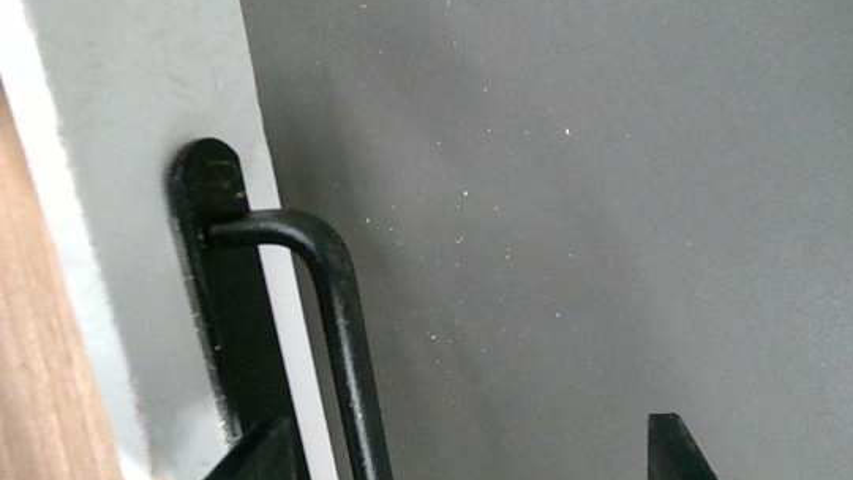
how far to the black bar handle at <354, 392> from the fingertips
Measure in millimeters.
36
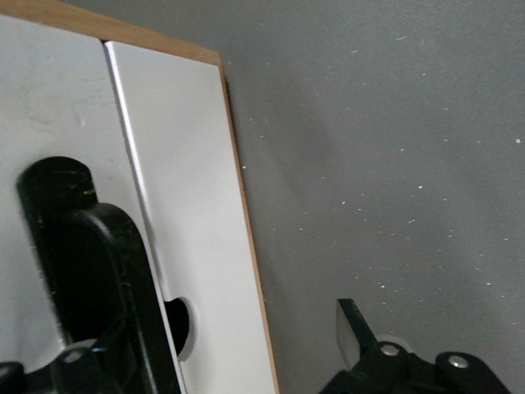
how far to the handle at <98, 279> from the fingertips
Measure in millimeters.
73
